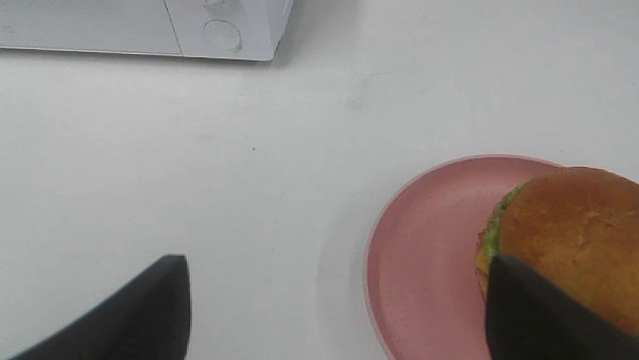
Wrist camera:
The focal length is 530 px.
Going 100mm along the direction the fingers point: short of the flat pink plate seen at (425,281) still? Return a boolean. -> true
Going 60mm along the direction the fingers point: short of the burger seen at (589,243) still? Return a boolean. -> true
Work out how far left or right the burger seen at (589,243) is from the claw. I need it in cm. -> 13.1cm to the right
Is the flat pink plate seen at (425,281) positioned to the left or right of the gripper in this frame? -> right
